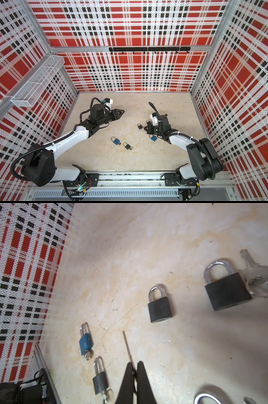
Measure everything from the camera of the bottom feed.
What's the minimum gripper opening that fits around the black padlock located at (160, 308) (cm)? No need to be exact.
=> 3 centimetres
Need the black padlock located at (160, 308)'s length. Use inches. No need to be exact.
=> 2 inches
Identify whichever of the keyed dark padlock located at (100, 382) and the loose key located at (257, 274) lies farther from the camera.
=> the keyed dark padlock
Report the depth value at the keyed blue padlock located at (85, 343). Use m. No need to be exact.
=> 0.28 metres
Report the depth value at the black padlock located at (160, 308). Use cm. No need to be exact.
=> 16 centimetres
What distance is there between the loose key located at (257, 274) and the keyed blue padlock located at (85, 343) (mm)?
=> 305 millimetres
